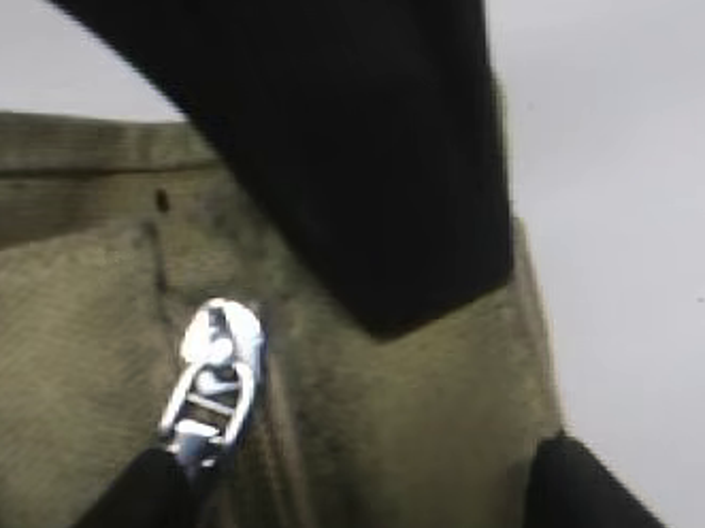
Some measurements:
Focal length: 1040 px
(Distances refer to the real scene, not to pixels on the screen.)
Distance (pixel (642,50), pixel (548,99))	47mm
depth order pixel (584,205) vs pixel (133,499) - farther	Pixel (584,205)
pixel (665,37) distance from viewpoint	399mm
pixel (548,99) observed depth	378mm
pixel (527,67) camera depth	382mm
depth of pixel (642,50)	395mm
viewer distance to pixel (169,469)	110mm
